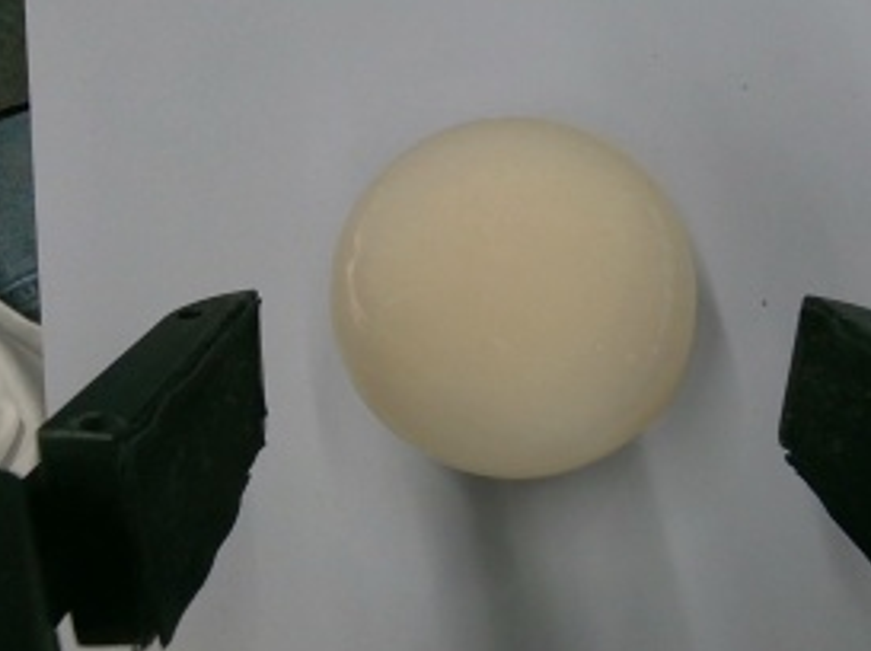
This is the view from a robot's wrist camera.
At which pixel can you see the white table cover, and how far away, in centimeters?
(815, 87), 15.8 cm
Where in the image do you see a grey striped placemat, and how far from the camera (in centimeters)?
Can't see any grey striped placemat
